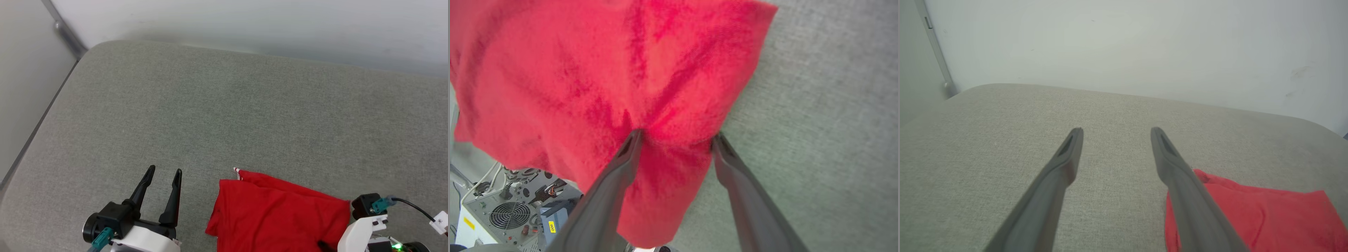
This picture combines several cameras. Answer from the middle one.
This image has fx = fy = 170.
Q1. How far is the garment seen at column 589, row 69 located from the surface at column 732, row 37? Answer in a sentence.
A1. The real-world distance between the garment seen at column 589, row 69 and the surface at column 732, row 37 is approximately 9.5 centimeters.

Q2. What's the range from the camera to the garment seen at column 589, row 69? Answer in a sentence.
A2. In this image, the depth of the garment seen at column 589, row 69 is roughly 12.0 centimeters.

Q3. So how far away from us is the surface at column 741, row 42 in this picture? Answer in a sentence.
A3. In camera coordinates, the surface at column 741, row 42 has a depth of 8.5 centimeters.

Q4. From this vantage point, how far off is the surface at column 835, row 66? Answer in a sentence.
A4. The range from the camera to the surface at column 835, row 66 is 8.3 centimeters.

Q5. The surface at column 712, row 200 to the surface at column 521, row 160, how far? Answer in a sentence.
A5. The surface at column 712, row 200 and the surface at column 521, row 160 are 17.4 centimeters apart.

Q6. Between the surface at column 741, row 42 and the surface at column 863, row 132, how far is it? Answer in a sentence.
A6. The distance of the surface at column 863, row 132 from the surface at column 741, row 42 is about 7.8 centimeters.

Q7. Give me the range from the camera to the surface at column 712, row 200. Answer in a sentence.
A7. Along the camera's viewing axis, the surface at column 712, row 200 is 11.6 centimeters out.

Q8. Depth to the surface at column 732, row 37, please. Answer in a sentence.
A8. From the viewpoint of this photo, the surface at column 732, row 37 is 8.8 centimeters away.

